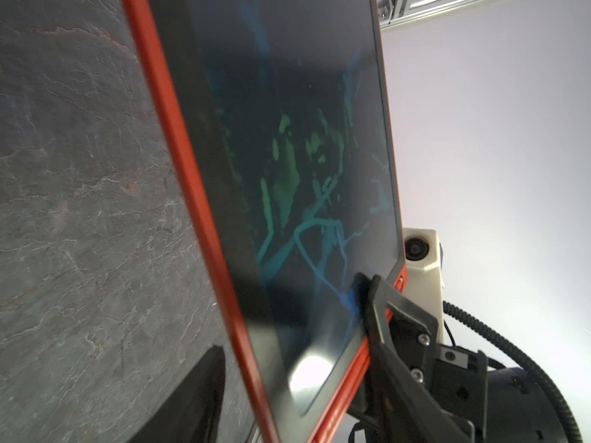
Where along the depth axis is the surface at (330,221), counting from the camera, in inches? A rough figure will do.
4 inches
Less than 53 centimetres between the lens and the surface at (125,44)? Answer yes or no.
yes
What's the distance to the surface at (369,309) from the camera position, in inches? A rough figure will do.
5 inches
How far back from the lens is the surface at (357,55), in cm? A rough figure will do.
12 centimetres
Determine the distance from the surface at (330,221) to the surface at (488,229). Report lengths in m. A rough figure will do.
0.62 metres
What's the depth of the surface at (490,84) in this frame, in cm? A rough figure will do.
53 centimetres
